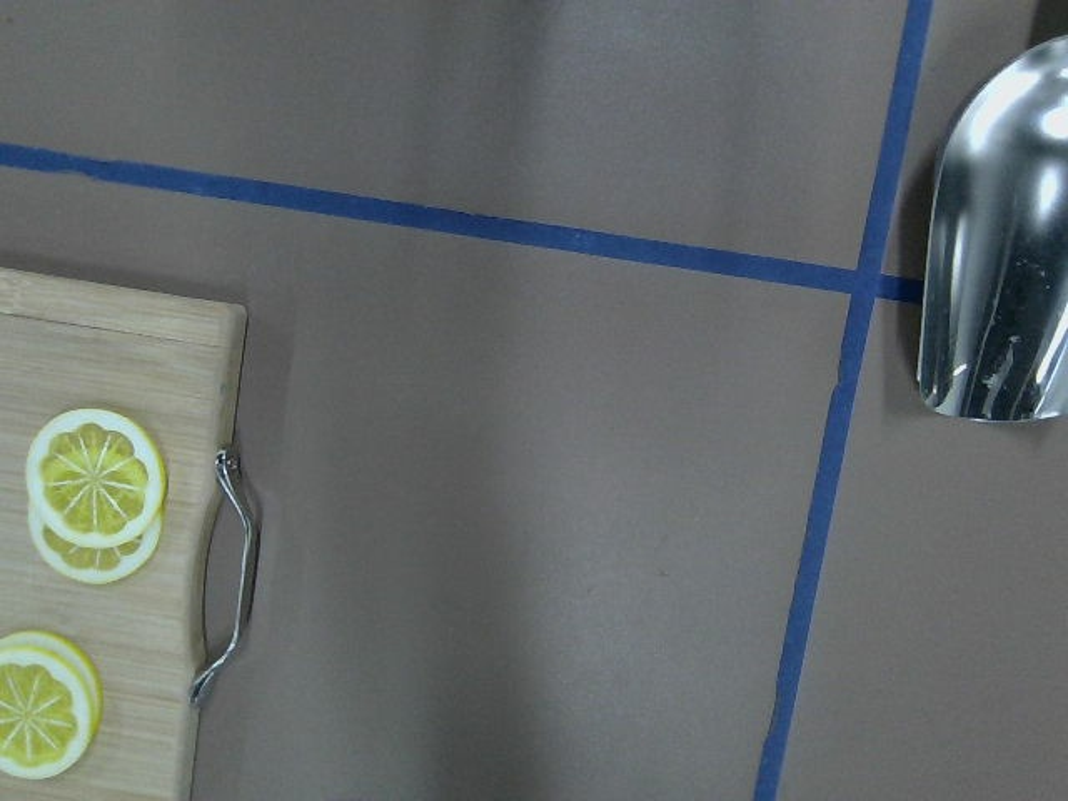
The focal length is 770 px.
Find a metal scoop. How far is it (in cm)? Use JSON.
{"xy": [1003, 266], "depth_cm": 30.5}
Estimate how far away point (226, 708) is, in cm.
35.4
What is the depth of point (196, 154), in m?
0.33
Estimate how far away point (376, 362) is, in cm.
33.8
